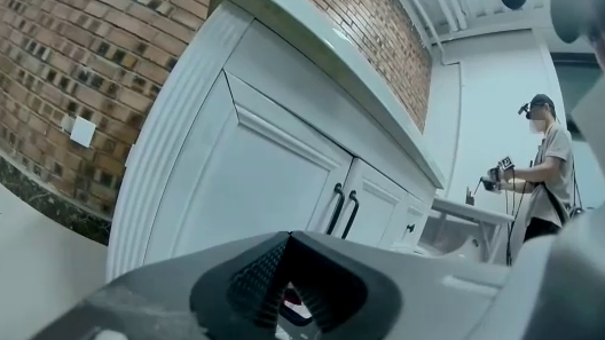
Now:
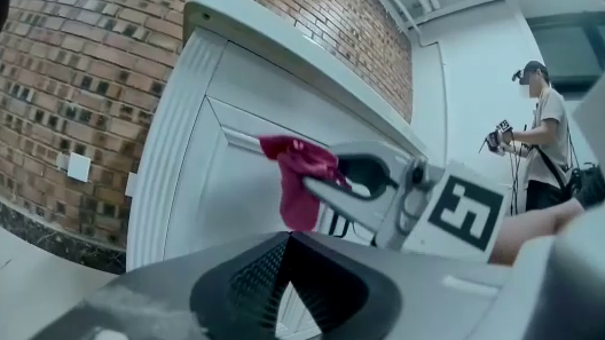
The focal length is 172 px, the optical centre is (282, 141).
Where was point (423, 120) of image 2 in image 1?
[433, 140]
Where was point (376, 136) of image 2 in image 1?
[390, 144]
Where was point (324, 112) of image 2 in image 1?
[342, 109]
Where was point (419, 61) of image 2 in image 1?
[438, 79]
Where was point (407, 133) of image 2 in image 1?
[420, 146]
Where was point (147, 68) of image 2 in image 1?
[166, 43]
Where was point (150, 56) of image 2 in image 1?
[171, 32]
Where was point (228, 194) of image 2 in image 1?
[230, 176]
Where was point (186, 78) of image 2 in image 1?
[205, 48]
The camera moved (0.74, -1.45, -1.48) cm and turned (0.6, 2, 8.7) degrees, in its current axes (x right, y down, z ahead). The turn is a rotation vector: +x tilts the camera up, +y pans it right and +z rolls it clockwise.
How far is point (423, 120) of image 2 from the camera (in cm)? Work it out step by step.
Match in image 1: (433, 140)
Lens distortion: too large to triangulate
Depth ≈ 143.5 cm
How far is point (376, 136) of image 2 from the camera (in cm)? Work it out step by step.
Match in image 1: (390, 144)
Lens distortion: too large to triangulate
Depth ≈ 40.4 cm
